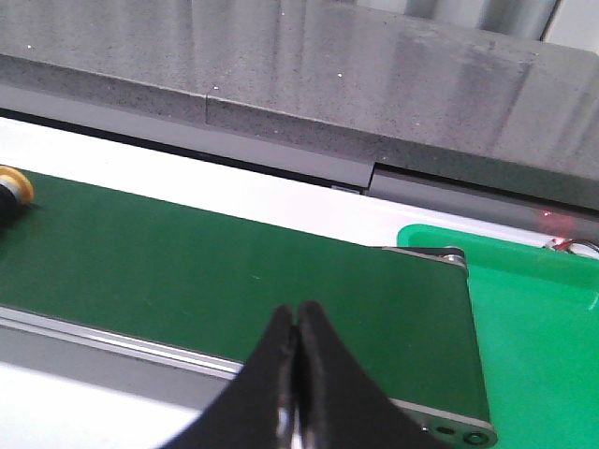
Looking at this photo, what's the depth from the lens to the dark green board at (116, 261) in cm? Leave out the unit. 36.2
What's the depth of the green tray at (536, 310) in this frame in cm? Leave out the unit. 48.2
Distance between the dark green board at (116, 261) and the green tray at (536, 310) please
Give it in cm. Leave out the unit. 41.2
